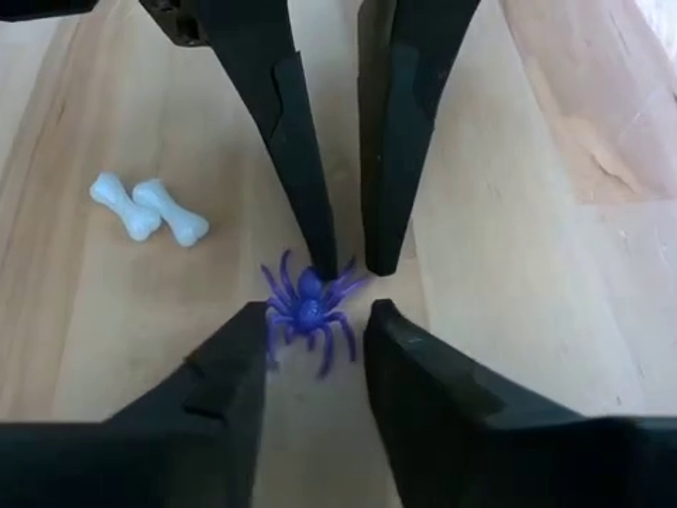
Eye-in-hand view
Which direction, right or left, should a viewer glance to move from the white bone trinket near column 148, row 215 over to the small purple spider near column 309, row 302 in this picture? right
Reading the objects left to right like words in a sentence, does the white bone trinket near column 148, row 215 come after or before the small purple spider near column 309, row 302? before
